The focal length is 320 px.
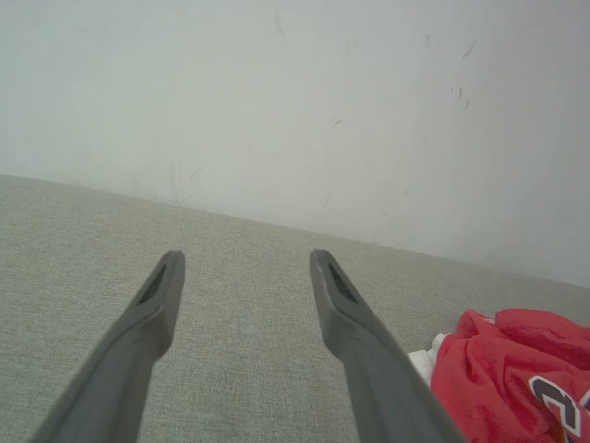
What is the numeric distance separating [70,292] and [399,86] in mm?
479

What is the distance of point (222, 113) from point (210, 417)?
40.8 centimetres

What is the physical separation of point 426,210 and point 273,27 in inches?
15.43

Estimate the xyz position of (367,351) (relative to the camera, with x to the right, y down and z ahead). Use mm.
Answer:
(15, 28, 72)

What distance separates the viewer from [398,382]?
0.065m

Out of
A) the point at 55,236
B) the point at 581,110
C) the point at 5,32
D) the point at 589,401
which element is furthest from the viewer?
the point at 581,110

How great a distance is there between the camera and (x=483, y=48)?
1.535 ft

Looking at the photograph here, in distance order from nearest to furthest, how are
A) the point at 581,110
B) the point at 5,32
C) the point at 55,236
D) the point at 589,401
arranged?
the point at 589,401
the point at 55,236
the point at 5,32
the point at 581,110

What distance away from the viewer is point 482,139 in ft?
1.767

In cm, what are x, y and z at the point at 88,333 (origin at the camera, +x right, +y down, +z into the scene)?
(-13.4, 7.3, 19.8)

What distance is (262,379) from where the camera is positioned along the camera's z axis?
0.208m

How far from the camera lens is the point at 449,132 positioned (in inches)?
20.75

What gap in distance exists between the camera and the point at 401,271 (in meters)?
0.394

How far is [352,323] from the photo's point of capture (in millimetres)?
79

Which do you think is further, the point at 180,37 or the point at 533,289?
the point at 533,289

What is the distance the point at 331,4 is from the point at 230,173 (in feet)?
0.912

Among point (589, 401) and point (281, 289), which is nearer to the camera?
point (589, 401)

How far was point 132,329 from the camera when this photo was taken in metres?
0.070

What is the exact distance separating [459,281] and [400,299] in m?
0.120

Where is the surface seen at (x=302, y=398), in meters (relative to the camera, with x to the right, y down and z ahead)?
(0.004, 0.110, 0.205)

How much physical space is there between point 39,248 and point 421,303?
0.358m

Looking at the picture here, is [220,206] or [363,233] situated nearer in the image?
[220,206]

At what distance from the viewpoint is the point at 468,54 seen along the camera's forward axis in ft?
1.542
